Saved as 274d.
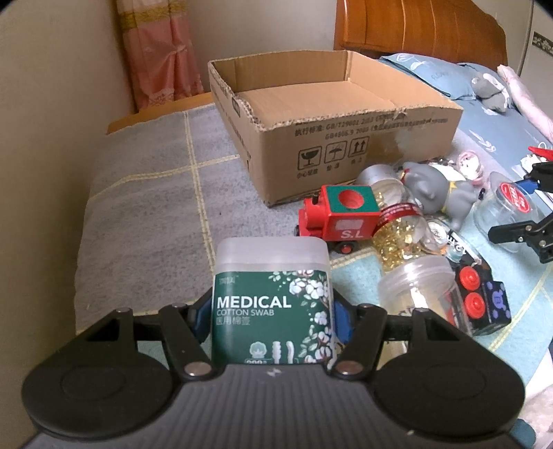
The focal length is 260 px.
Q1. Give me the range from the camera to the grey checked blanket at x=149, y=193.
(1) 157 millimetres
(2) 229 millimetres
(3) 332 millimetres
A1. 2

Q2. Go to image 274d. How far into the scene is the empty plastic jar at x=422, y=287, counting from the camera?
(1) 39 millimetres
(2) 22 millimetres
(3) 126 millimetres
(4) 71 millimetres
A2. 3

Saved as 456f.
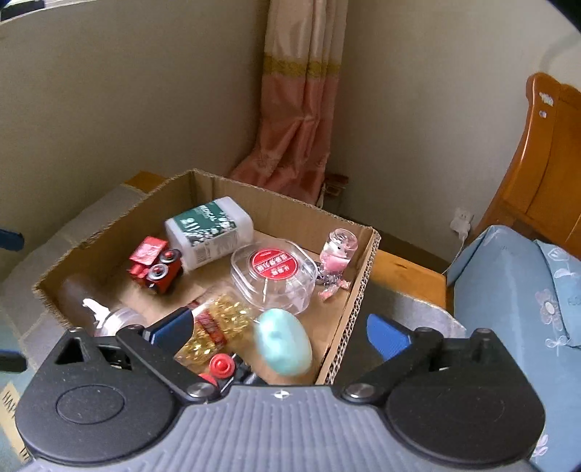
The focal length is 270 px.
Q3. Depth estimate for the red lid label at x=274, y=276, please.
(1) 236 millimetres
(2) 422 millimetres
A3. 1

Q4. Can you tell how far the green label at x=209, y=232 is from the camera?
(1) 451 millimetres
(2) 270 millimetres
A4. 2

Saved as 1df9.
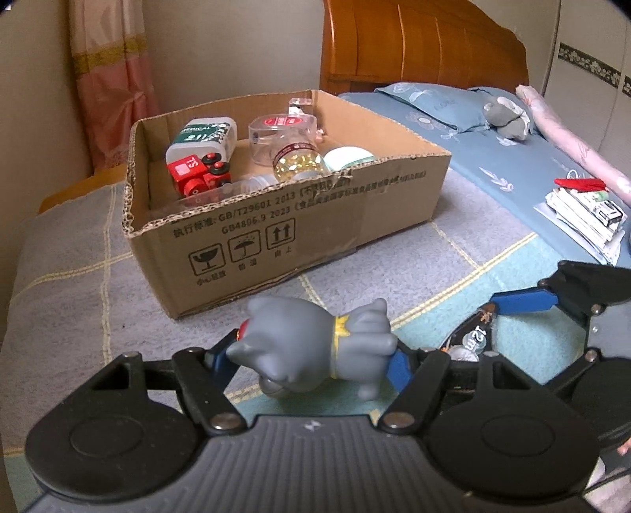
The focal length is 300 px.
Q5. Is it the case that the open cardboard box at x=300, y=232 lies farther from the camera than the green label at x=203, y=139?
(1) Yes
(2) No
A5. 2

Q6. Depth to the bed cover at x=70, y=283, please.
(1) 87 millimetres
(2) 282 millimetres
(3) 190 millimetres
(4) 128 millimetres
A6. 3

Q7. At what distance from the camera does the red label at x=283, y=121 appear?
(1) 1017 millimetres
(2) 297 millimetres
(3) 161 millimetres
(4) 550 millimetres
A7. 2

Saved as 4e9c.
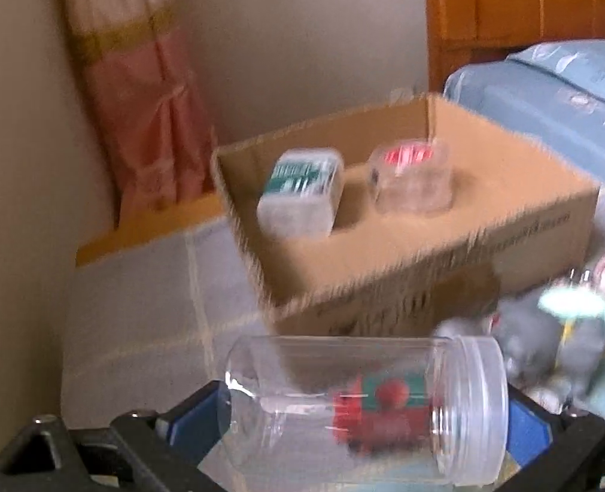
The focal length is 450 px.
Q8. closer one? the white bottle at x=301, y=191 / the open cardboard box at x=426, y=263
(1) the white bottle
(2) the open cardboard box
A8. 2

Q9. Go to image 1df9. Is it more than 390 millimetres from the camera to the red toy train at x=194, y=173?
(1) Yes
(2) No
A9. 2

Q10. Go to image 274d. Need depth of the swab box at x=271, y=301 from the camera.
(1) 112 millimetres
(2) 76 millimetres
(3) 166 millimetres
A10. 1

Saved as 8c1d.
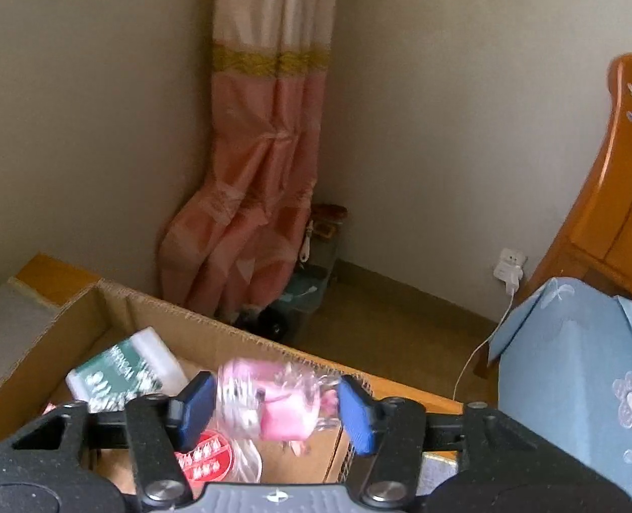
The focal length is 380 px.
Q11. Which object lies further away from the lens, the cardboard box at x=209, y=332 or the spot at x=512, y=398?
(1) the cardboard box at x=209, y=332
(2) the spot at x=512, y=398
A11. 2

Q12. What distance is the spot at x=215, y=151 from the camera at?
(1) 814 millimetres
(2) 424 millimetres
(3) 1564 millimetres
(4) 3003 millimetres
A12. 1

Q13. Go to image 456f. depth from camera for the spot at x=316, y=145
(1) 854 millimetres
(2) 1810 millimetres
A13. 1

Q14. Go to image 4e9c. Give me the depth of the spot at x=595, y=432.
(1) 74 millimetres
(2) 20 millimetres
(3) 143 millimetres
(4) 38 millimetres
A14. 1

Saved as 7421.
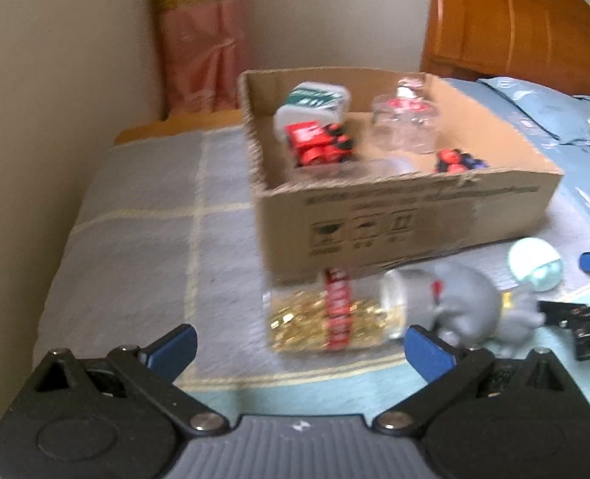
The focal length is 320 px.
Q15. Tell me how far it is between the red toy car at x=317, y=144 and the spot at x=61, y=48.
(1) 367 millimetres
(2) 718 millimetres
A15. 1

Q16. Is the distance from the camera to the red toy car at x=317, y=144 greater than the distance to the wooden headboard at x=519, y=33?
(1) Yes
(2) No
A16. 2

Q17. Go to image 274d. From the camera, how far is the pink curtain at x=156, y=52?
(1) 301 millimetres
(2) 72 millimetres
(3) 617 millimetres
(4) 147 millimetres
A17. 3

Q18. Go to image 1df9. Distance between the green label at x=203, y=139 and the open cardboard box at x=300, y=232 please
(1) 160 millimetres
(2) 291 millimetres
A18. 1

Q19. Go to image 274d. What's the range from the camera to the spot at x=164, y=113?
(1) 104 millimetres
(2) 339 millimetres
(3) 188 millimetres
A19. 2

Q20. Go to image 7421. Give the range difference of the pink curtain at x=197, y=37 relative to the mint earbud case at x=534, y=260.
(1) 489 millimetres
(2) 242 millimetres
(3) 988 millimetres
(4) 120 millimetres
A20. 1

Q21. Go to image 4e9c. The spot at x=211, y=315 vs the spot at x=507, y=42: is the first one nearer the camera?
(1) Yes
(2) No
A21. 1

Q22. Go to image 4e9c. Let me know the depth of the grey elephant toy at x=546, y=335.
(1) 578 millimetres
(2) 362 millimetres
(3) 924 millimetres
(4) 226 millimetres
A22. 4

